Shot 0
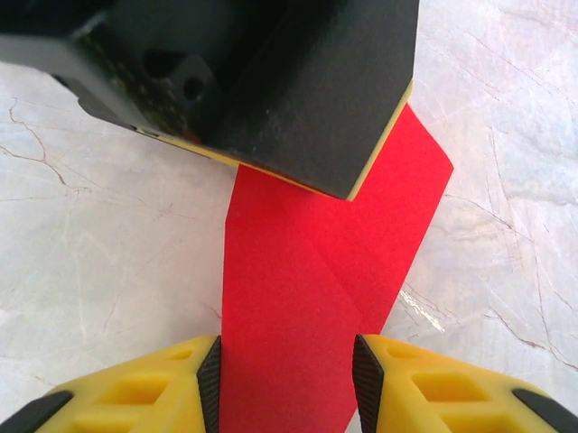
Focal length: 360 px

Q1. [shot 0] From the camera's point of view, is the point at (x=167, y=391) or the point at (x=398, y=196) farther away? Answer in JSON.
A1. {"result": "point at (x=398, y=196)"}

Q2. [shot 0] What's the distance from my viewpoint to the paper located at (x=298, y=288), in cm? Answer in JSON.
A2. {"result_cm": 12.6}

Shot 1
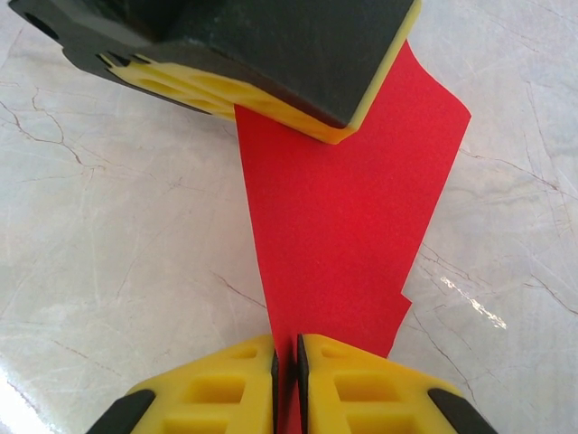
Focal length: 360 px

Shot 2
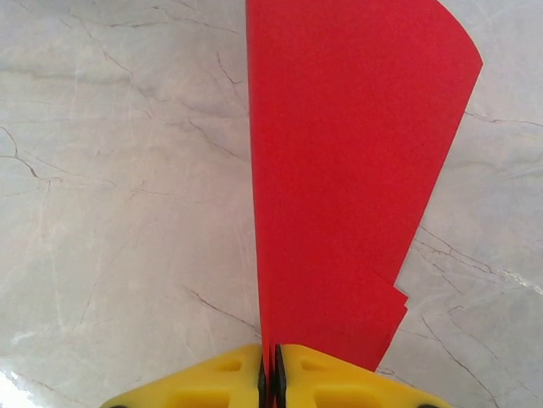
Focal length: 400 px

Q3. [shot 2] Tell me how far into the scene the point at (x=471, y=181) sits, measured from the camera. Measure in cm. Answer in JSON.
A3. {"result_cm": 13.3}

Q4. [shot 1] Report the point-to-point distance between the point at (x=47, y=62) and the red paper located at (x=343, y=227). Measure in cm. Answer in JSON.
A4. {"result_cm": 13.8}

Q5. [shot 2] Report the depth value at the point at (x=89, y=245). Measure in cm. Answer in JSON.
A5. {"result_cm": 12.3}

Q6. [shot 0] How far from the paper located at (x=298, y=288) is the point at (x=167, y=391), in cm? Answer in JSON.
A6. {"result_cm": 6.8}

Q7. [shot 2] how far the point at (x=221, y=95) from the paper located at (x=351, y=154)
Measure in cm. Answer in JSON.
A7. {"result_cm": 5.2}

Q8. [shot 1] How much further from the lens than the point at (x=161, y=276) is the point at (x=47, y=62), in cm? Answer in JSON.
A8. {"result_cm": 2.5}

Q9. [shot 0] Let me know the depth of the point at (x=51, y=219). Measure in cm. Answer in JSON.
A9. {"result_cm": 11.9}

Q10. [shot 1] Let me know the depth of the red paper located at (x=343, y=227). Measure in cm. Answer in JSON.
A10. {"result_cm": 12.8}

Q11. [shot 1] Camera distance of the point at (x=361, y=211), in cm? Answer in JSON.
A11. {"result_cm": 13.2}

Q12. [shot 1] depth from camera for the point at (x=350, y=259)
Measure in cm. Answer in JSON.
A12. {"result_cm": 12.5}

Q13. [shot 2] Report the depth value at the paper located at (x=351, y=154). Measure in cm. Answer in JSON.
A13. {"result_cm": 13.6}

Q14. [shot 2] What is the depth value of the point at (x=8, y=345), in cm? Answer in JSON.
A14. {"result_cm": 11.2}

